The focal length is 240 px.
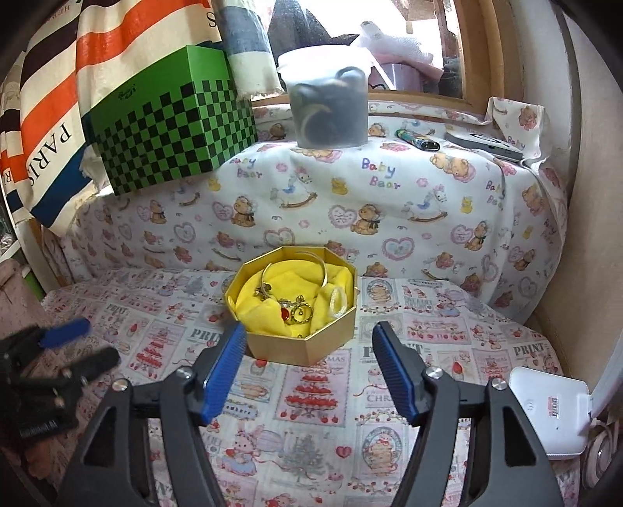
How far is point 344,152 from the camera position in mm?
198

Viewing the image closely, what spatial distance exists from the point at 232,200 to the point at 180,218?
87 millimetres

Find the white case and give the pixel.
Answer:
[553,413]

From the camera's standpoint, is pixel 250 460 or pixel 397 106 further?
pixel 397 106

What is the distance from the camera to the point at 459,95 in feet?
0.847

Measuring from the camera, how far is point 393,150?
19.4 centimetres

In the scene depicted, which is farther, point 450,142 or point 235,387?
point 450,142

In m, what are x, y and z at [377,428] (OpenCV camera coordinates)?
(0.048, 0.118, 0.136)

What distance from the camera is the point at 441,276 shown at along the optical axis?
0.849 ft

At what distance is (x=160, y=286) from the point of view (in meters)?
0.290

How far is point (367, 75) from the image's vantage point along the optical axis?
17.2 cm

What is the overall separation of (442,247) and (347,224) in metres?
0.111

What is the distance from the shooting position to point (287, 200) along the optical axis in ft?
0.770

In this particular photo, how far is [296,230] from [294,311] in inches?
3.46

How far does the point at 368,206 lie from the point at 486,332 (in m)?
0.187

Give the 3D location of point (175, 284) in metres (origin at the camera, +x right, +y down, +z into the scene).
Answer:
(-0.186, 0.029, 0.293)

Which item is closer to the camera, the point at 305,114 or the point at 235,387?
the point at 235,387

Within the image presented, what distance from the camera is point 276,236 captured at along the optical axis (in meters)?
0.259
